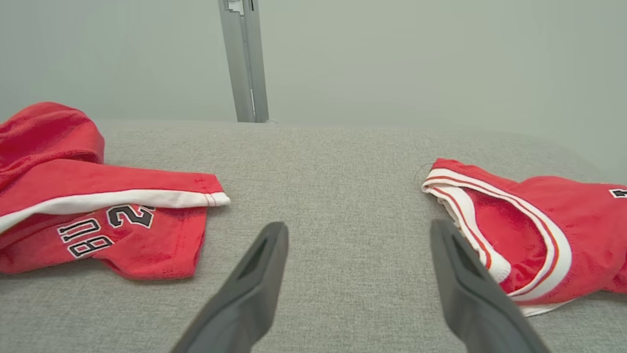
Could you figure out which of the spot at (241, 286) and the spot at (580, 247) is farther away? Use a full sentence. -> Comparing how far the spot at (241, 286) and the spot at (580, 247) are from the camera, the farther is the spot at (580, 247).
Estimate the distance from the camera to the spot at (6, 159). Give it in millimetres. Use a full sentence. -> The spot at (6, 159) appears at a camera distance of 262 millimeters.
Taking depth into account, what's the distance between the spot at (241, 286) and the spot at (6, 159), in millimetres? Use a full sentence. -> Going straight from the spot at (241, 286) to the spot at (6, 159) covers 269 millimeters.
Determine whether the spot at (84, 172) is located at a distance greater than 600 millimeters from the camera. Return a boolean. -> false
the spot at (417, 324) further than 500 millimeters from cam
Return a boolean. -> false
